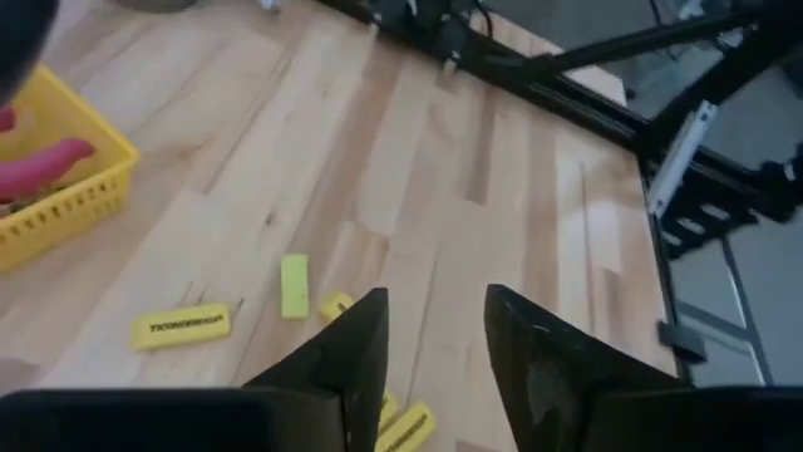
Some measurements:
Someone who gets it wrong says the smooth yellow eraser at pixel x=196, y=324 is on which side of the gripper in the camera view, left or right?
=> right
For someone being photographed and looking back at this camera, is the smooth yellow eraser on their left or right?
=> right
